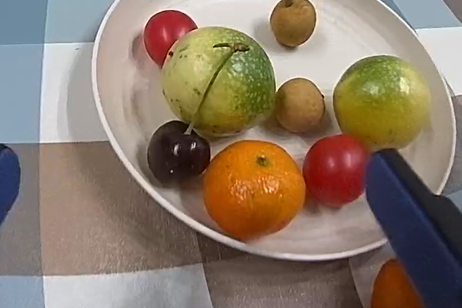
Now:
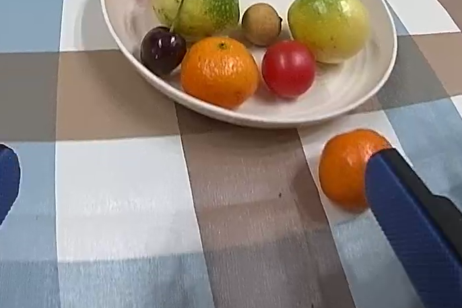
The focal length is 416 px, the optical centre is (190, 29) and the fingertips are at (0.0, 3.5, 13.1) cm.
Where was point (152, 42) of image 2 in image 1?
[165, 147]
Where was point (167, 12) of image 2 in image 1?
[184, 105]
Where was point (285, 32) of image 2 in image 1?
[329, 117]
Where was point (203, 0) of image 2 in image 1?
[234, 92]
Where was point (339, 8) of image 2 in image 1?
[399, 91]
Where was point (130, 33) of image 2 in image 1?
[131, 120]
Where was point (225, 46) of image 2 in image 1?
[265, 163]
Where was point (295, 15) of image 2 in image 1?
[345, 100]
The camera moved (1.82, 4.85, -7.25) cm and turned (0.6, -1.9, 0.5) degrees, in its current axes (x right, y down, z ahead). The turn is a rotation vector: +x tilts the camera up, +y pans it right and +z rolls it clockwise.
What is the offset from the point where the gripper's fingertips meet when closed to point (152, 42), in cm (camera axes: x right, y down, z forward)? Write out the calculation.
Match in image 1: (165, 147)
Lens distortion: small
With the camera's turn undone = (165, 147) rotated by (-0.6, 1.9, -0.5) degrees = (180, 152)
Shift in y = 152 − 42 = 110 px
Pixels from centre = 152 − 29 = 123 px
Depth = (focal length × move down − pixels from centre × move ahead) / shift = (416 × 4.85 − 123 × (-7.25)) / 110 = (2017.6 − (-891.75)) / 110 = 2909.35 / 110 = 26.4 cm
Right of the camera = (x − centre x) × depth / focal length = (152 − 190) × 26.4 / 416 = -2.4 cm
Down from the camera = (y − centre y) × depth / focal length = (42 − 29) × 26.4 / 416 = 0.8 cm
From the fingertips = (right, down, depth) − fingertips = (-2.4, 0.8, 26.4) − (0.0, 3.5, 13.1) = (-2.4, -2.7, 13.3) cm
Between the fingers? no
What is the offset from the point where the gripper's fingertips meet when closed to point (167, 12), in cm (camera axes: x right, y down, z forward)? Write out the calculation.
Match in image 1: (184, 105)
Lens distortion: small
With the camera's turn undone = (184, 105) rotated by (-0.6, 1.9, -0.5) degrees = (198, 110)
Shift in y = 110 − 12 = 98 px
Pixels from centre = 110 − 29 = 81 px
Depth = (focal length × move down − pixels from centre × move ahead) / shift = (416 × 4.85 − 81 × (-7.25)) / 98 = (2017.6 − (-587.25)) / 98 = 2604.85 / 98 = 26.6 cm
Right of the camera = (x − centre x) × depth / focal length = (167 − 190) × 26.6 / 416 = -1.5 cm
Down from the camera = (y − centre y) × depth / focal length = (12 − 29) × 26.6 / 416 = -1.1 cm
From the fingertips = (right, down, depth) − fingertips = (-1.5, -1.1, 26.6) − (0.0, 3.5, 13.1) = (-1.5, -4.6, 13.5) cm
Between the fingers? no
